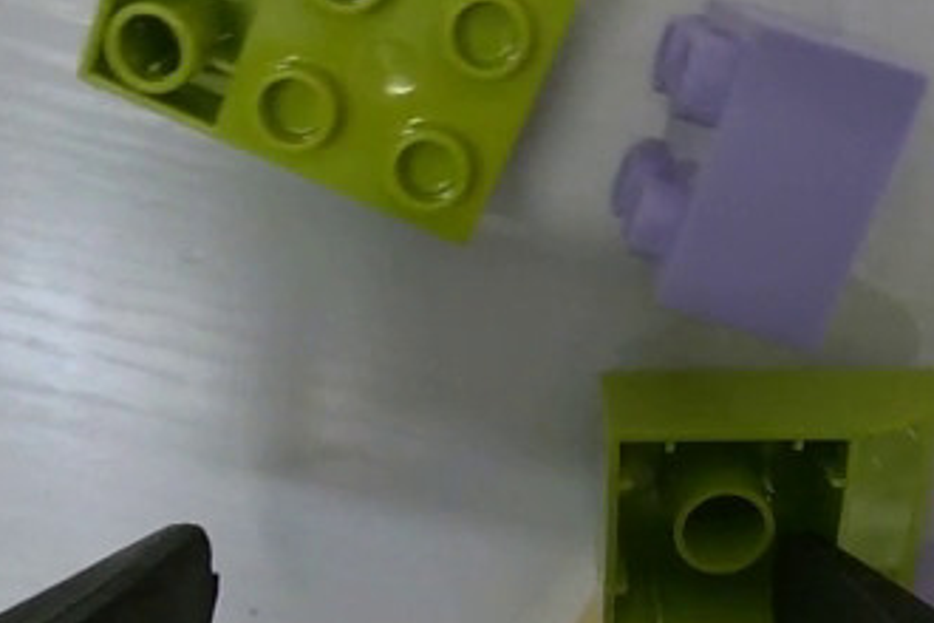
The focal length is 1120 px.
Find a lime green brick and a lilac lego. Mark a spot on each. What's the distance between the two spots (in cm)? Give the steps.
Lime green brick: pixel (290, 9), depth ≈ 11.7 cm
Lilac lego: pixel (748, 230), depth ≈ 11.7 cm
Offset across the image ≈ 5.4 cm
Depth offset = 11.7 - 11.7 = 0.0 cm
Distance = √(offset across the image² + depth offset²) = √(5.4² + 0.0²) = 5.4 cm
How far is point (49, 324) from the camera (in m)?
0.15
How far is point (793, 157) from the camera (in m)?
0.11
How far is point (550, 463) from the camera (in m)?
0.16
